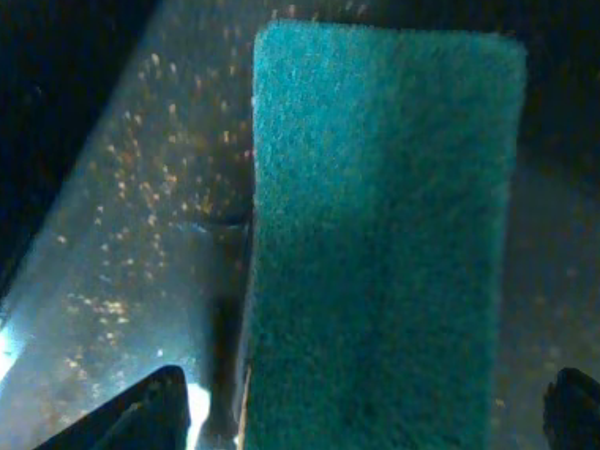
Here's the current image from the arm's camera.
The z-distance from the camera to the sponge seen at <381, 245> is 3.9 inches.
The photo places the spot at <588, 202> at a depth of 5.0 inches.
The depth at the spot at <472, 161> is 3.8 inches.
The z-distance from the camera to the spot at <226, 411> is 5.2 inches.
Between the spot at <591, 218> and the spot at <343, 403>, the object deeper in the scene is the spot at <591, 218>.
